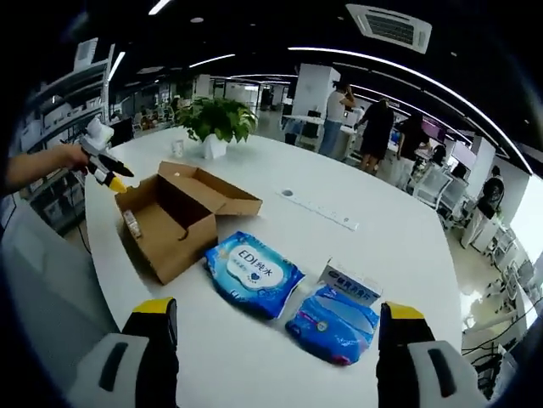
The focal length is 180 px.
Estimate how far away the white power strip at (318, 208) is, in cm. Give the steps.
True size ≈ 28.0 cm
Edges: (281, 191), (358, 227)
Size in the image = √((358 − 281)² + (227 − 191)²) = 85 px
Depth = focal length × true size / size in the image = 180 × 28.0 / 85 = 59.3 cm
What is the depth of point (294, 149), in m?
1.083
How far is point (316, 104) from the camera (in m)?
4.584
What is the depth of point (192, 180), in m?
0.531
